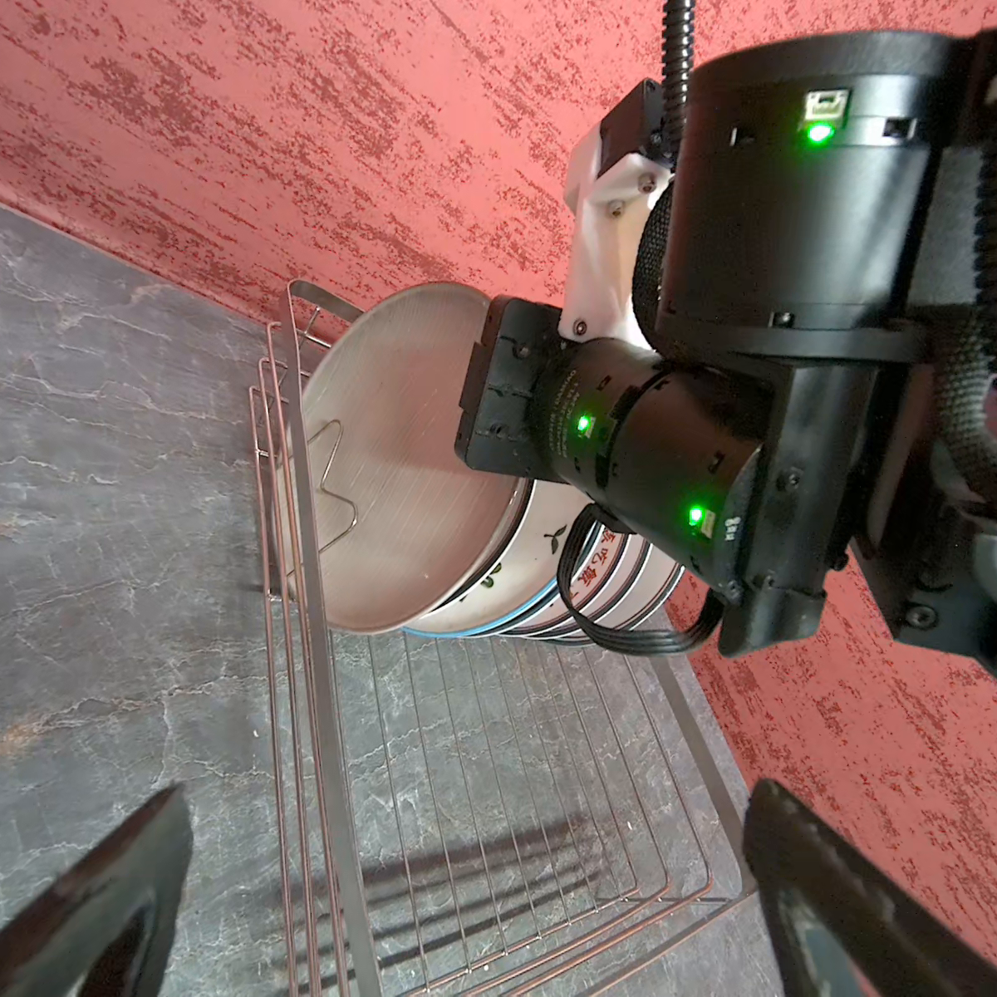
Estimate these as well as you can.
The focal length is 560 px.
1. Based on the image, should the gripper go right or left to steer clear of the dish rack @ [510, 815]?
left
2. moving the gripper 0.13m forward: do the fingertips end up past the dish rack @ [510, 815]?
nope
